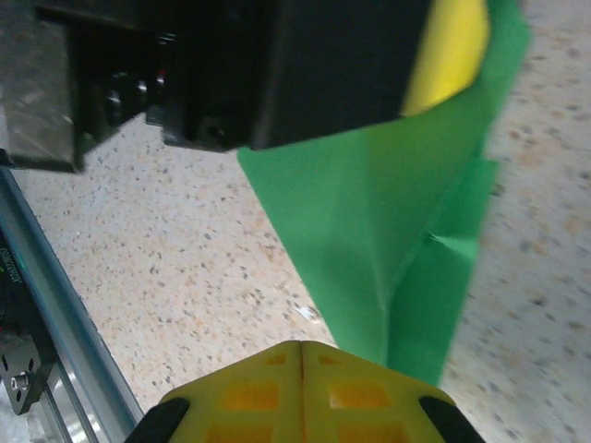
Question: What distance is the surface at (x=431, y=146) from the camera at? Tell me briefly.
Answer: Roughly 0.114 meters.

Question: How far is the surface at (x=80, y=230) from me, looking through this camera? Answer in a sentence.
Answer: It's roughly 0.243 meters from the lens.

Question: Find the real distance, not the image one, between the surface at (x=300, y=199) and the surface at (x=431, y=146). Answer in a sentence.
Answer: I get 0.053 meters.

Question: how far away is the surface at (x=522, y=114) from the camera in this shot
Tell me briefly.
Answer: Close to 0.101 meters.

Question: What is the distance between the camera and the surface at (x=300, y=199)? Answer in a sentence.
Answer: It's roughly 0.143 meters from the lens.

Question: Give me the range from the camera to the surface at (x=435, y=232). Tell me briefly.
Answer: Maybe 0.115 meters.

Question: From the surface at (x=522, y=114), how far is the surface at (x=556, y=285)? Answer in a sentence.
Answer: It's about 0.048 meters.

